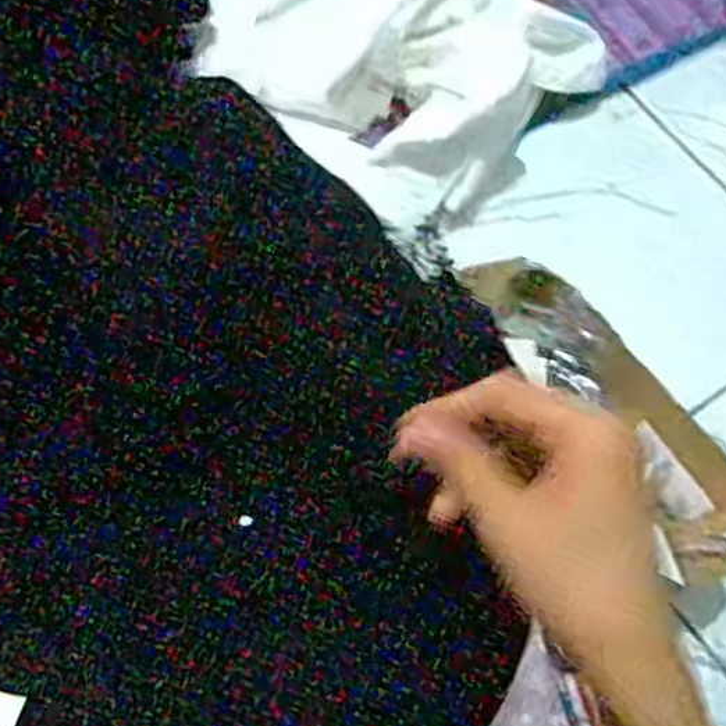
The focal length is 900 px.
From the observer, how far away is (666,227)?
0.861 metres

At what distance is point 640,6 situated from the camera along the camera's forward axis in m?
0.947

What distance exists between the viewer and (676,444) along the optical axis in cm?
70.5

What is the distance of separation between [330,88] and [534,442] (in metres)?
0.548

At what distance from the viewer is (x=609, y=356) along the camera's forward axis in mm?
710

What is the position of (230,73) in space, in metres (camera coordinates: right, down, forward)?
(-0.120, -0.257, 0.814)

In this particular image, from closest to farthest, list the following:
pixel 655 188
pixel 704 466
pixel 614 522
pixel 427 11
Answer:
pixel 614 522 < pixel 704 466 < pixel 427 11 < pixel 655 188

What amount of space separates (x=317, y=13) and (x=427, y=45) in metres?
0.101

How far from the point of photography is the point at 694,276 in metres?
0.845

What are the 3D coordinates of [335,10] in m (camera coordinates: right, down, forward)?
(-0.027, -0.306, 0.814)

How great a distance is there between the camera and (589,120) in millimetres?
883

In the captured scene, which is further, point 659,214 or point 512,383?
point 659,214

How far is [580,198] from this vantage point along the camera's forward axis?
0.858 metres

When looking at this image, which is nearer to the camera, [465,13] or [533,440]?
[533,440]

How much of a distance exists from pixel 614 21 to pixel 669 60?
2.58 inches

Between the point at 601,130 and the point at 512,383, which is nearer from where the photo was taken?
the point at 512,383

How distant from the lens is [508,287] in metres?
0.713

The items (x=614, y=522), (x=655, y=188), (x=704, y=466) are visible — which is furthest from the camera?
(x=655, y=188)

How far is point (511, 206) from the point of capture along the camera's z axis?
32.87 inches

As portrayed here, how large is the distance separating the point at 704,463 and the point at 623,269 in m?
0.212

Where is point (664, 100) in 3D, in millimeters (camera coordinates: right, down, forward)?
(278, -243, 908)

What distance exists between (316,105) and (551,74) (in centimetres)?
20.5

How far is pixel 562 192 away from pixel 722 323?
0.179m
